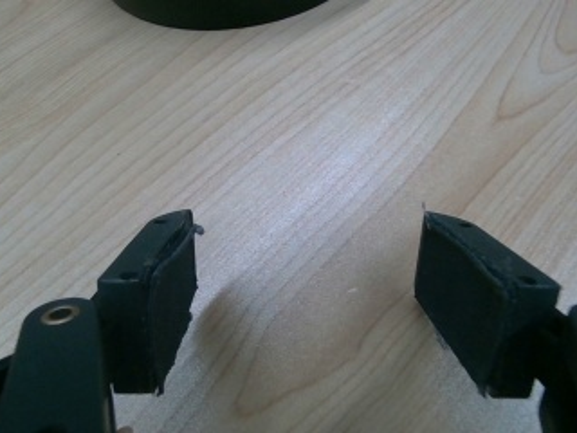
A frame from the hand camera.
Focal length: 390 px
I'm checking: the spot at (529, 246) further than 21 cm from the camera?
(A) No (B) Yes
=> A
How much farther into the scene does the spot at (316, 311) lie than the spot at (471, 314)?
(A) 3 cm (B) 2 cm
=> A
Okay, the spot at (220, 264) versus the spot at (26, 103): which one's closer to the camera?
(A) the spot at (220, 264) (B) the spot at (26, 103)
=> A
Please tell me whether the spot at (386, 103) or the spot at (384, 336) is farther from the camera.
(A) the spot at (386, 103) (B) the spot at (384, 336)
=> A
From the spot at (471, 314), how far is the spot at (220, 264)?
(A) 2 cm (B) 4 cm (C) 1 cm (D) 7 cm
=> D
